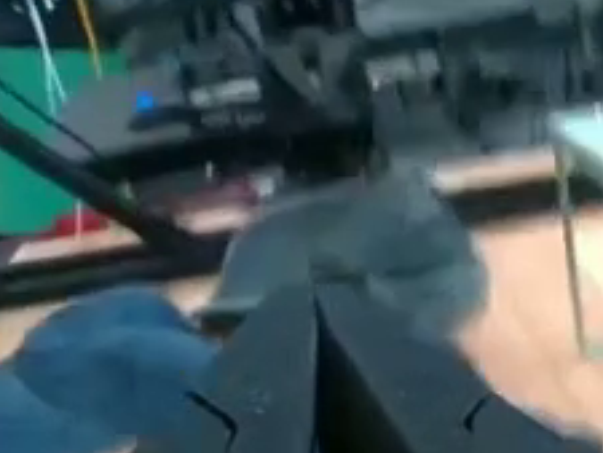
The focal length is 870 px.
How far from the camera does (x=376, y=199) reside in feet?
2.39

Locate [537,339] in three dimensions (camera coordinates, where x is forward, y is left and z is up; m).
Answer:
(0.594, -0.154, -0.073)

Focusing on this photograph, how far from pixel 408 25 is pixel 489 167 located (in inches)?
10.98

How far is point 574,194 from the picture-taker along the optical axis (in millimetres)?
804

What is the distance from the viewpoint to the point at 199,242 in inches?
31.69

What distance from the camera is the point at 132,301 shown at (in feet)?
2.19

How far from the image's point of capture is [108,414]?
551 millimetres

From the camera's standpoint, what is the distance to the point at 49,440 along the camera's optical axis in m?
0.54

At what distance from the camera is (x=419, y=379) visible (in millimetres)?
79

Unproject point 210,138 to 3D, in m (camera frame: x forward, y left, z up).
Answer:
(1.104, 0.118, 0.114)

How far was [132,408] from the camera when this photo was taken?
548mm

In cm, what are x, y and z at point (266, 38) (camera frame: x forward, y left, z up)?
(61.8, 2.6, 13.5)

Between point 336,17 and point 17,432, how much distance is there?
0.35 m

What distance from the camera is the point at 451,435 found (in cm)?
6.9
